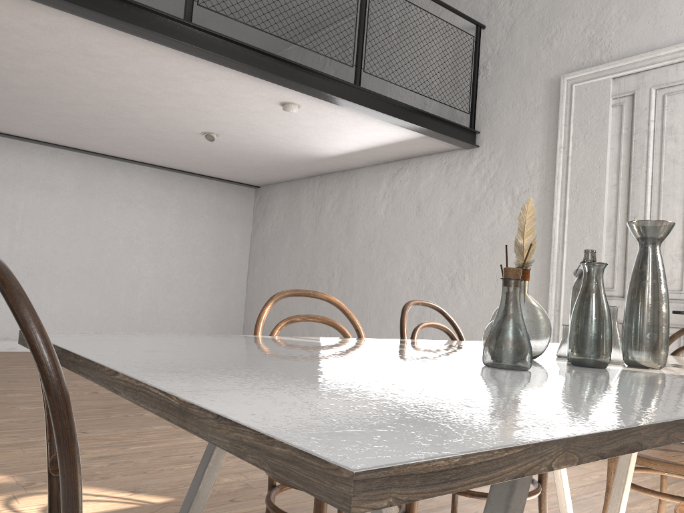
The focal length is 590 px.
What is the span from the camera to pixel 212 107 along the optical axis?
16.8ft

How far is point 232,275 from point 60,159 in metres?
2.75

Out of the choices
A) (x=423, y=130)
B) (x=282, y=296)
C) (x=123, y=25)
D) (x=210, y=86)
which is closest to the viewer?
(x=282, y=296)

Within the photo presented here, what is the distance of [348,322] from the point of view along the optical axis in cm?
692

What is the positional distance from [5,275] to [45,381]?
15 cm

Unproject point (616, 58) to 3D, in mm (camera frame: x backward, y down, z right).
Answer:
(-4700, -1612, 2181)

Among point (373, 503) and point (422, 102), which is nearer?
point (373, 503)

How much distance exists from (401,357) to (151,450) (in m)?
2.37

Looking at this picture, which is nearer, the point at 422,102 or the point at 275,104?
the point at 275,104

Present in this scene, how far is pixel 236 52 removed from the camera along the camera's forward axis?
407cm

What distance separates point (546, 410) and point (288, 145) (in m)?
5.74

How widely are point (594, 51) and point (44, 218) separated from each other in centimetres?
617

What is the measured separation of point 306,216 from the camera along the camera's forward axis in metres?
7.80

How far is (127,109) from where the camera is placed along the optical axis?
5.37 m

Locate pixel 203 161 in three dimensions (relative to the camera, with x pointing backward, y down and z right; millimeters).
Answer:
(-7360, -1238, -1722)

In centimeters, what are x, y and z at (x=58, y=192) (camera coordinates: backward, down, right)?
(-717, -84, -343)

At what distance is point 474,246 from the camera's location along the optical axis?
561cm

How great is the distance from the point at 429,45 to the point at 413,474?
6454mm

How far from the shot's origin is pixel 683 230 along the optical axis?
4229 millimetres

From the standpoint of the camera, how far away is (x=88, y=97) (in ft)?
16.7

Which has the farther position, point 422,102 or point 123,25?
point 422,102

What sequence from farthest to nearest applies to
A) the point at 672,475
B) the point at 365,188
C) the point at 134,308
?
the point at 134,308 > the point at 365,188 > the point at 672,475

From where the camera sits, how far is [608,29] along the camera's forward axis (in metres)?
4.78
